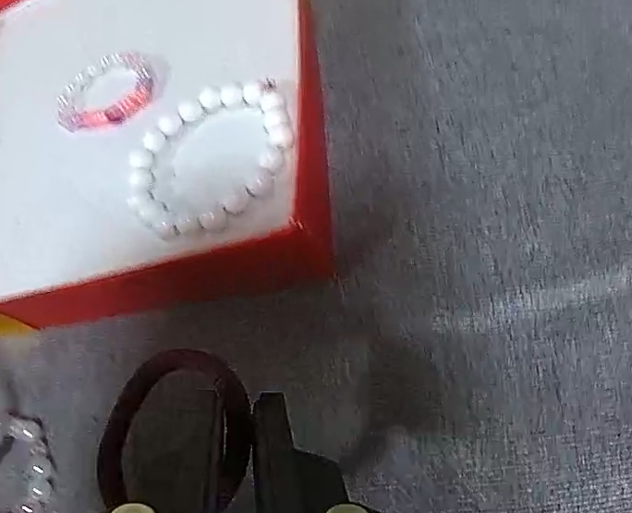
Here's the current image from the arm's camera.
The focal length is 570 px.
What's the distance to the surface at (616,67) from the camera position? Give it in centimetres. Roughly is fine.
Answer:
18 cm
Where along the depth axis is the surface at (390,76), counting from the camera? Give it in centimetres. Roughly is fine.
Answer:
20 cm
Taking depth into account, what's the distance between the surface at (554,299) and the surface at (500,256)? Give it in centimetres. Roughly is fine.
Answer:
2 cm
Compute the depth of the surface at (295,423) in camera coordinates. Give it in centimetres. Roughly is fine.
Answer:
15 cm
the depth at the surface at (303,380)? Give it in centimetres. Roughly is fine.
Answer:
16 cm
From where the camera stands, is the surface at (500,256) or the surface at (461,96) closer?
Answer:
the surface at (500,256)
Say whether the surface at (554,299) is located less than 30 cm from the camera that shot this. Yes or no?
Answer:
yes
